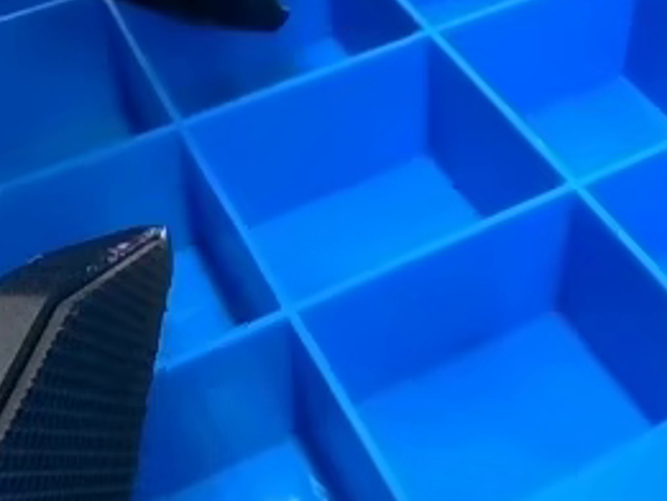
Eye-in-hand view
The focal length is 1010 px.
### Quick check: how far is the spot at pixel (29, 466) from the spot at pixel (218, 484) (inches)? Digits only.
4.5

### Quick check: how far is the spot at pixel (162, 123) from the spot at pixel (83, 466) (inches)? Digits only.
5.3

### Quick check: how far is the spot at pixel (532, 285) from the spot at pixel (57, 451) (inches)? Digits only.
5.2

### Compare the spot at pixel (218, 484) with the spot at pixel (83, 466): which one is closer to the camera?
spot at pixel (83, 466)

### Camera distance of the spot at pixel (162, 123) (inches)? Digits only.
8.2

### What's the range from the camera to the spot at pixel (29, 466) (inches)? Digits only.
2.9

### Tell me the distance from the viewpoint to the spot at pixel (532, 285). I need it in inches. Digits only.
7.7

